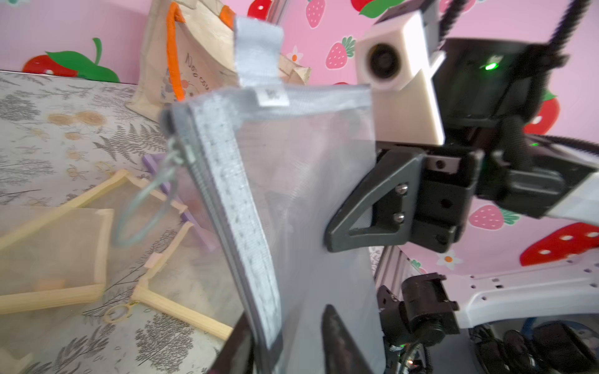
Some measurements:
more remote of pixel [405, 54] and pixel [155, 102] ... Pixel [155, 102].
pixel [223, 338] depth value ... 27 cm.
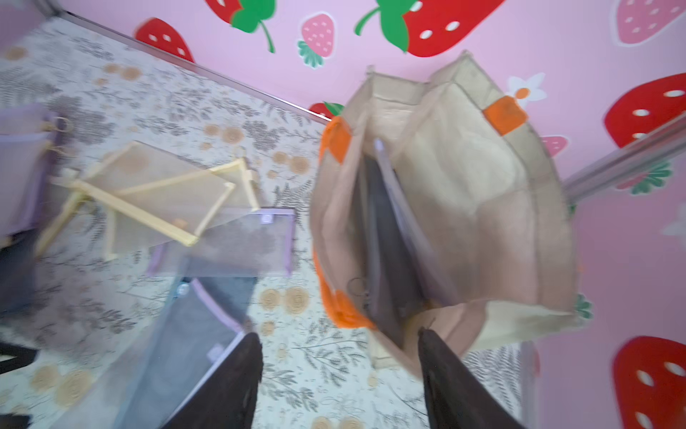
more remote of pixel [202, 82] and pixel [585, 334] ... Pixel [202, 82].
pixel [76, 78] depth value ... 48 cm.
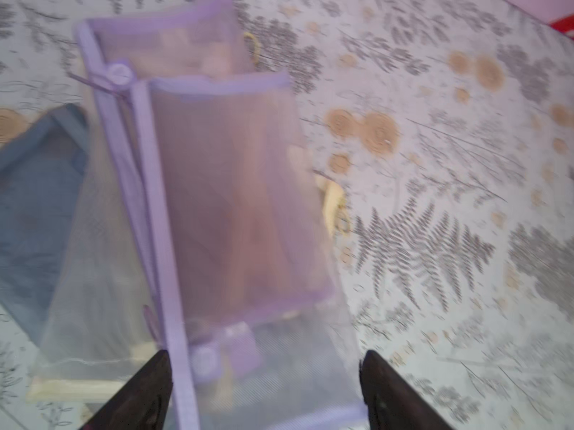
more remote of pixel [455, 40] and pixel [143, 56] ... Pixel [455, 40].
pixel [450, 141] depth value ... 27 cm.
